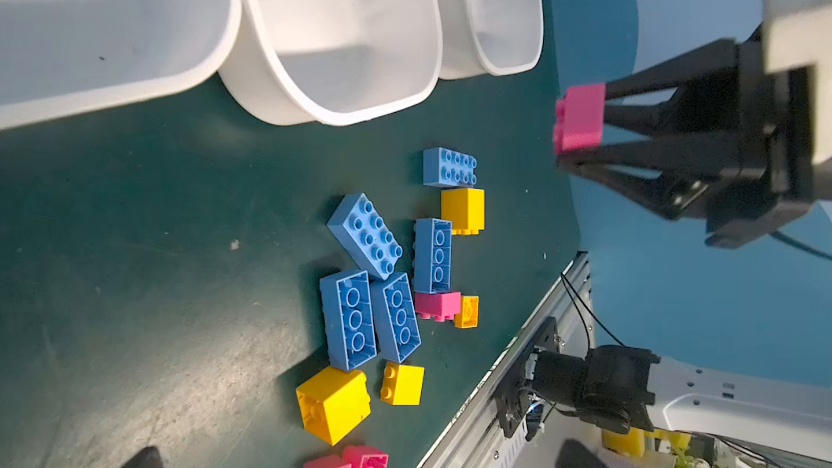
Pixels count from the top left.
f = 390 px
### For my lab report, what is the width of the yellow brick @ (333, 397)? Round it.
The real width of the yellow brick @ (333, 397) is roughly 0.05 m.

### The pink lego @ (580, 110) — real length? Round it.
The real-world length of the pink lego @ (580, 110) comes to approximately 0.04 m.

